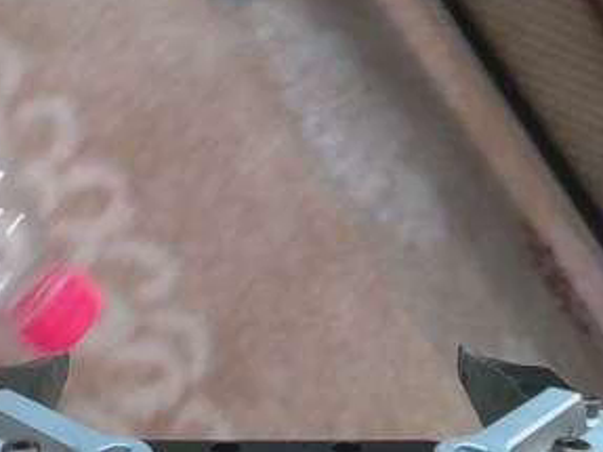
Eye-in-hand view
Input: What's the depth of the red cap @ (x=59, y=310) in this frame?
Output: roughly 290 millimeters
Input: What gripper opening do I need for the red cap @ (x=59, y=310)?
Output: roughly 33 millimeters
